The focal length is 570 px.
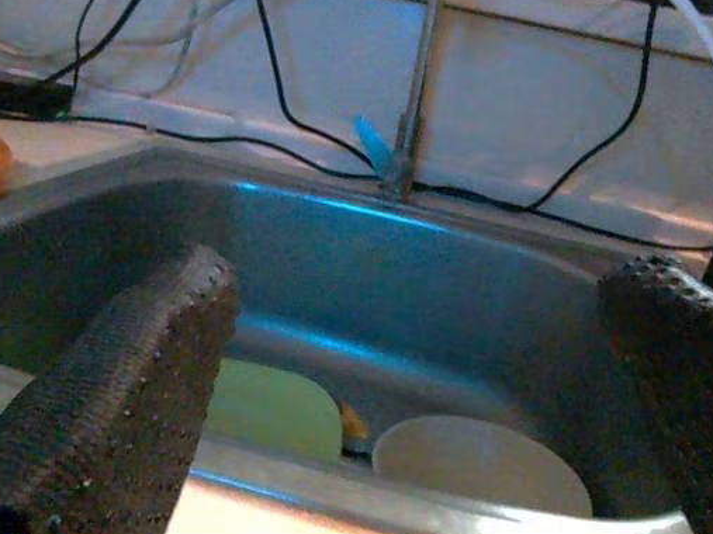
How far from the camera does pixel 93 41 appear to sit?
24.73 inches

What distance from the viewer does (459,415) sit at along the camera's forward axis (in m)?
0.554

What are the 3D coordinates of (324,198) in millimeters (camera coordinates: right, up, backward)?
(-32, 70, -571)

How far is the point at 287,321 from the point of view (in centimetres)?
60.9

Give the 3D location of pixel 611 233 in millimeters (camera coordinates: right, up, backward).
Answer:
(276, 36, -599)

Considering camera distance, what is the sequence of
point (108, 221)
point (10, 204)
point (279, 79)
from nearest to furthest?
1. point (10, 204)
2. point (108, 221)
3. point (279, 79)

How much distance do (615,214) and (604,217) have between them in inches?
0.47

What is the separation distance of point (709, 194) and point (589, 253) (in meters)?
0.160

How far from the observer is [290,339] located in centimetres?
60.5

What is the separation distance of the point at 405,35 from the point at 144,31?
0.945ft

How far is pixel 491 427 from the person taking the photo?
50.1cm

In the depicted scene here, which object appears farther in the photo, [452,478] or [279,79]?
[279,79]

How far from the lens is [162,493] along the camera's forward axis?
0.073 meters

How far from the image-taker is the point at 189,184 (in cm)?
55.3

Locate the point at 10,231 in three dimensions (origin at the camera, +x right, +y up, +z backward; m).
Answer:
(-0.235, 0.025, -0.393)

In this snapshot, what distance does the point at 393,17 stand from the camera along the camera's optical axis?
1.822 feet

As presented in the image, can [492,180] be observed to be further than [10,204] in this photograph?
Yes

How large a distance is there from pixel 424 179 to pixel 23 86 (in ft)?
1.515

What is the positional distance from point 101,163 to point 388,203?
277 mm

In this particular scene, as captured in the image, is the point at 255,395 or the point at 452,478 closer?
the point at 452,478

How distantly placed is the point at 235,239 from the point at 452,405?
27.3cm

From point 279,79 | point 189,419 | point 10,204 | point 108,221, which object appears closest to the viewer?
point 189,419

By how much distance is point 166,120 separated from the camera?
65.5cm
